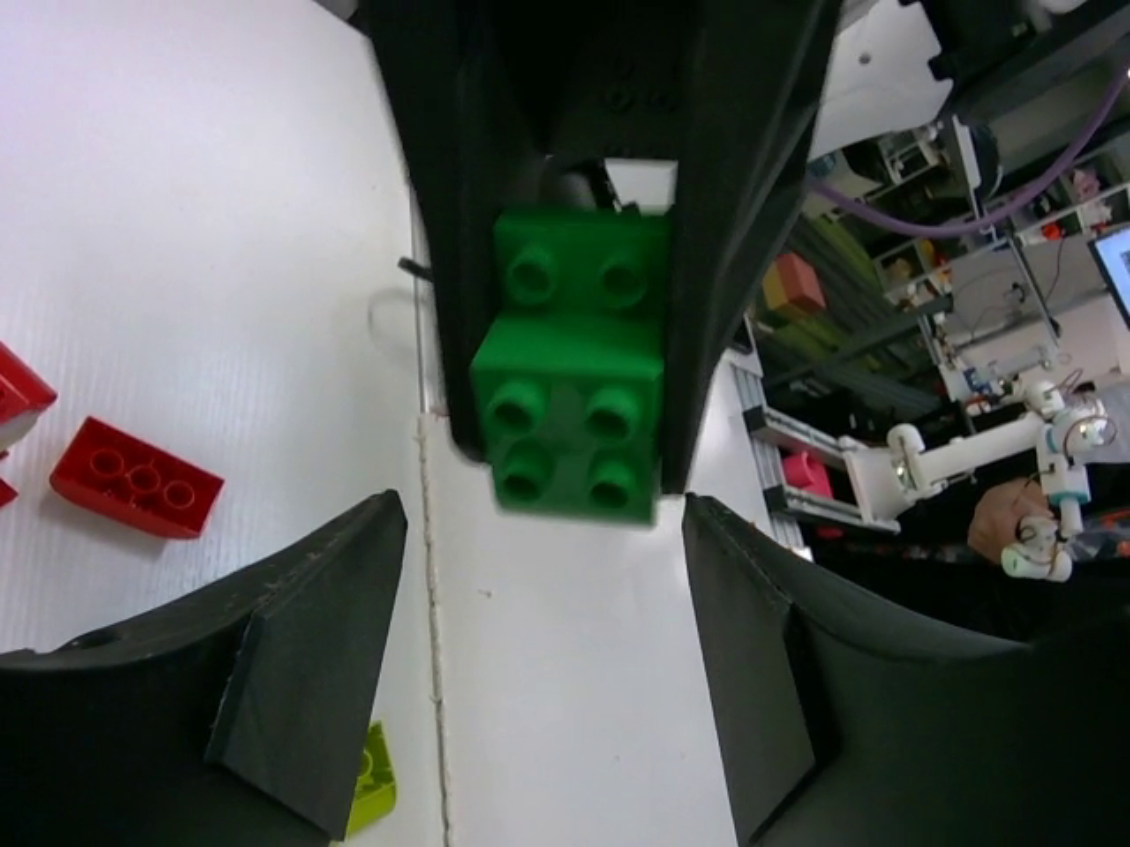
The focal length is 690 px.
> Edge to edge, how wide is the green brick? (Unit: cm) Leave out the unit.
3.2
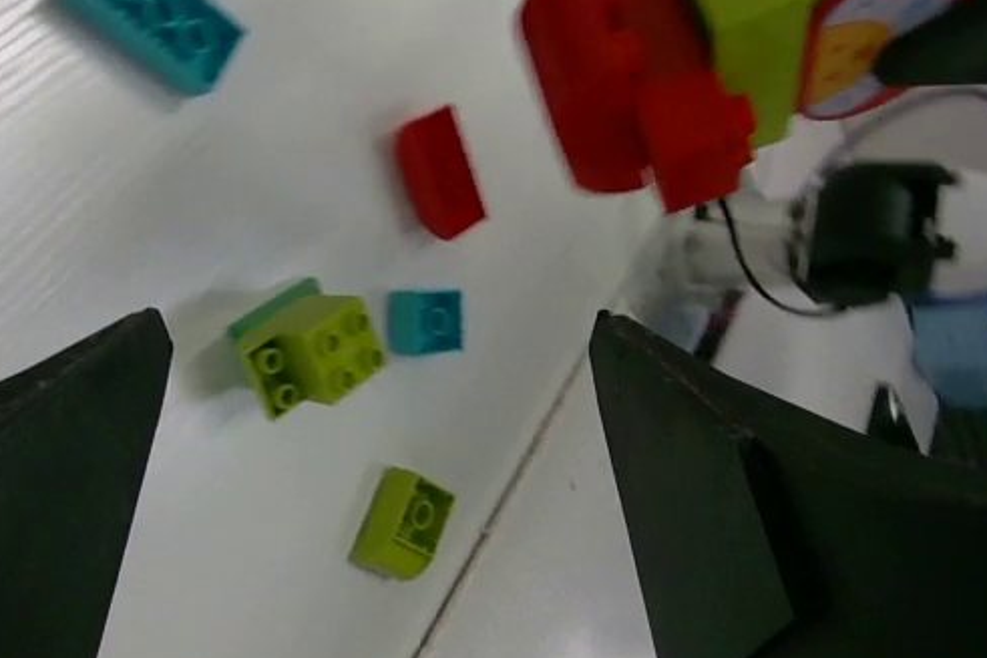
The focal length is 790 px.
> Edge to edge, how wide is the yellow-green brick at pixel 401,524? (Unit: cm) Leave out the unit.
3.8
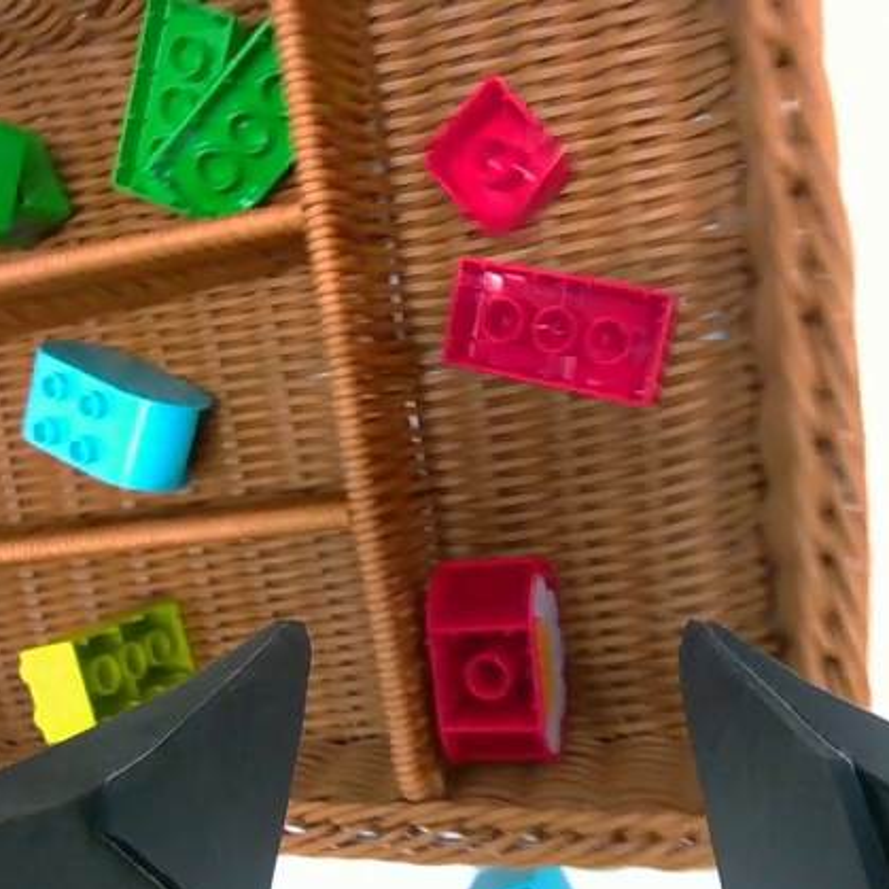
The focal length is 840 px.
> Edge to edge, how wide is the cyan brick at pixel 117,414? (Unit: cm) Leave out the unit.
5.7
